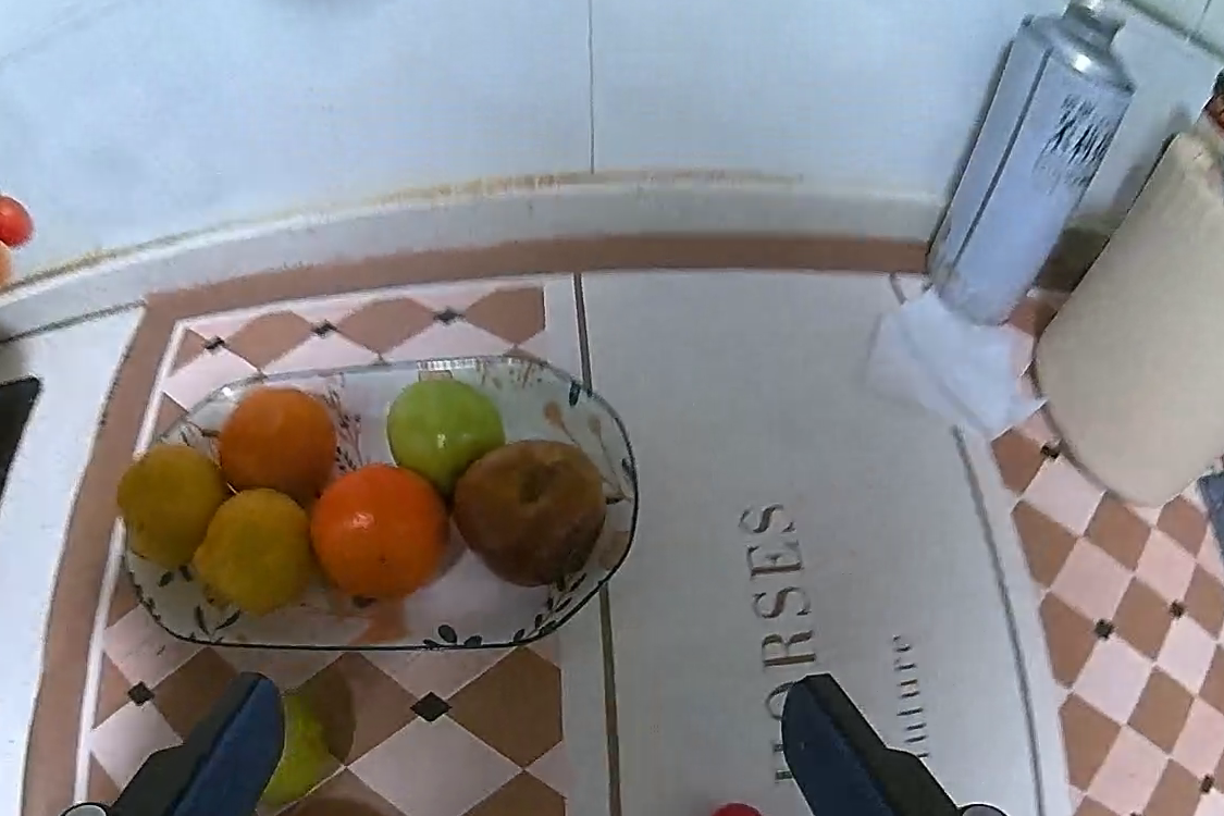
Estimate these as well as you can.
> Reading the image from left to right, which do you come to first, the yellow fruit at [169, 495] or the orange at [381, 529]?
a. the orange
b. the yellow fruit
b
> Suppose the yellow fruit at [169, 495] is to be moved into the green apple at [441, 421]'s column of the photo. Is the needed shift toward the right?
a. yes
b. no
a
